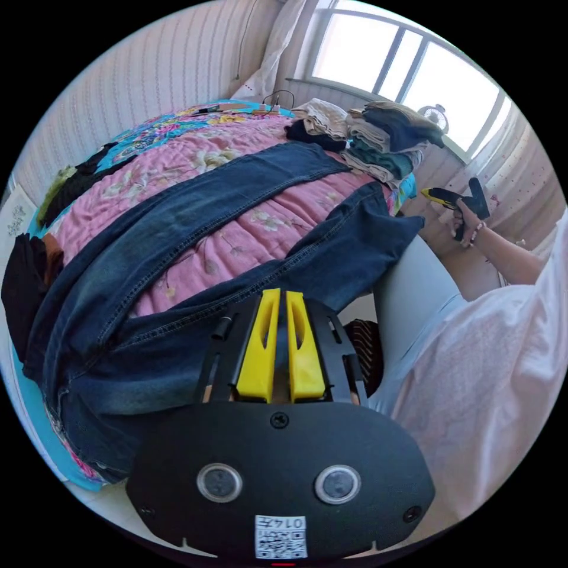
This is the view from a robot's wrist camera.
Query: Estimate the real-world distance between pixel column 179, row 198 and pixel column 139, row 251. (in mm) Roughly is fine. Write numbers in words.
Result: one hundred eighty-nine millimetres
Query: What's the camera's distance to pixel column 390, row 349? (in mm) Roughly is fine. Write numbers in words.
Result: three hundred twenty-five millimetres
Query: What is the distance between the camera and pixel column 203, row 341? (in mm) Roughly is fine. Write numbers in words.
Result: two hundred fifty-two millimetres
